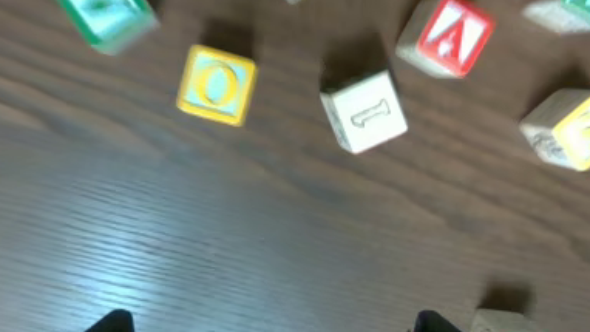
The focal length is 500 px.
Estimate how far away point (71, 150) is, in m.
0.255
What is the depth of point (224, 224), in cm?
27.0
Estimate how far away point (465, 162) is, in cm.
27.9
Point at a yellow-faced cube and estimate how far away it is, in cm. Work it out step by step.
Position in the image: (221, 74)
Edges: (184, 76), (250, 94)
Apparent size = √((250 - 184)² + (94 - 76)²) = 68 px
Real size ≈ 3.0 cm
Distance from the camera = focal length × real size / apparent size = 500 × 3.0 / 68 = 22.1 cm
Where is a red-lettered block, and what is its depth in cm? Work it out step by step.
Position in the image: (447, 31)
Edges: (413, 17), (480, 55)
Apparent size = √((480 - 413)² + (55 - 17)²) = 77 px
Real size ≈ 3.7 cm
Distance from the camera = focal length × real size / apparent size = 500 × 3.7 / 77 = 24.0 cm
